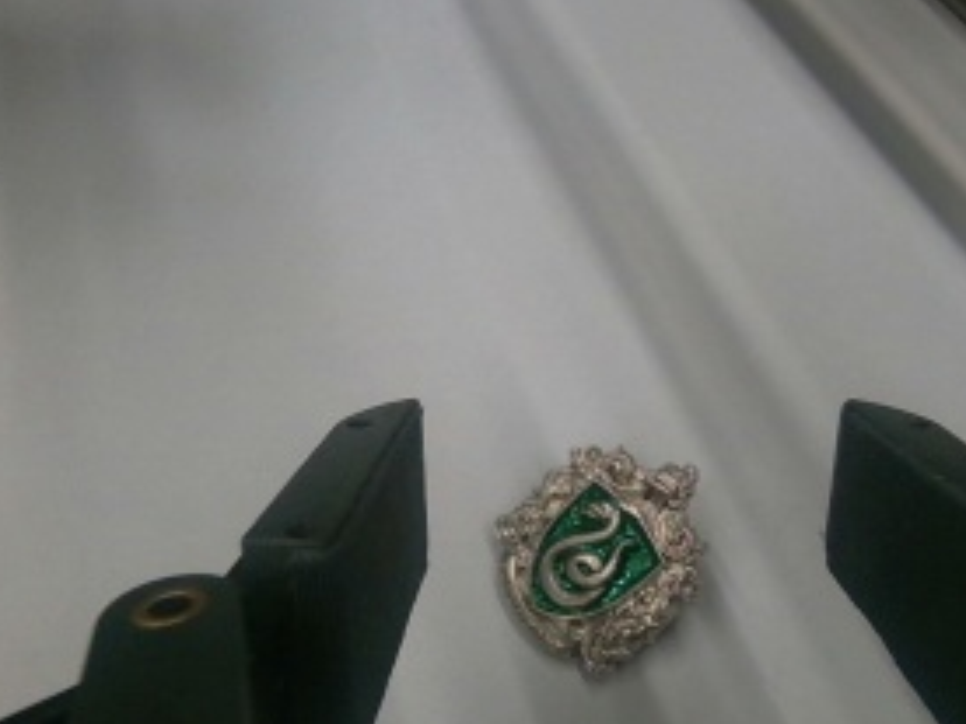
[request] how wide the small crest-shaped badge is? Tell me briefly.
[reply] Somewhere near 0.039 m.
